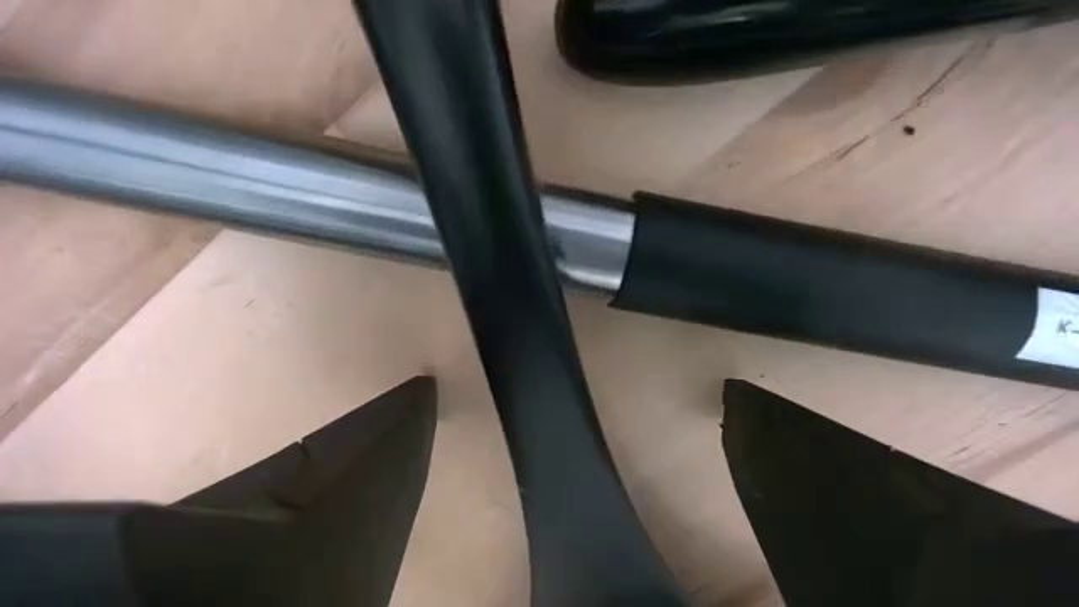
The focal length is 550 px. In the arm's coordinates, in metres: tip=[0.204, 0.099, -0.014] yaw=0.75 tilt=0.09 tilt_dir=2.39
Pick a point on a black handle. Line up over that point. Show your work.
Black handle: pixel (747, 272)
Spot straight below the gripper: (586, 399)
Offset right in the image ~ 0.022 m
Offset up in the image ~ 0.030 m
Image right, in the arm's axes = (cos(yaw), sin(yaw)) = (cos(0.75), sin(0.75)) = (0.732, 0.682)
Image up, in the arm's axes = (-sin(yaw), cos(yaw)) = (-0.682, 0.732)
Move = offset right * image right + offset up * image up = 0.022 * (0.732, 0.682) + 0.030 * (-0.682, 0.732) = (-0.004, 0.037) m
New position = tip + move = (0.204, 0.099) + (-0.004, 0.037) = (0.200, 0.136) m
Distance to move = sqrt((-0.004)**2 + 0.037**2) = 0.037 m
Lined up before moving (within 0.02 m)? 0.037 >= 0.02, so no
